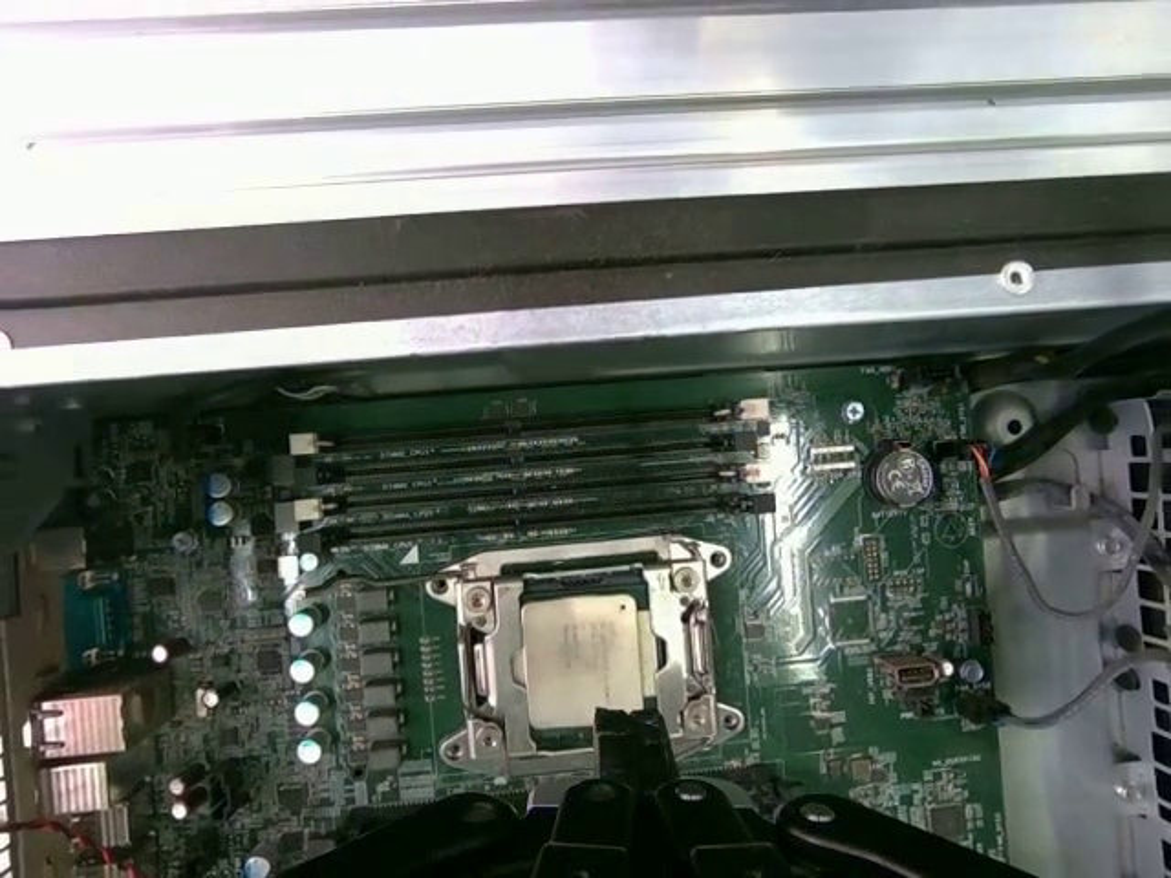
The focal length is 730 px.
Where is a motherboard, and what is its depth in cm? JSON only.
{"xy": [376, 608], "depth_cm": 23.5}
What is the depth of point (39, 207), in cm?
25.4
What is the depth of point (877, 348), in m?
0.23
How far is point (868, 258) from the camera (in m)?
0.10
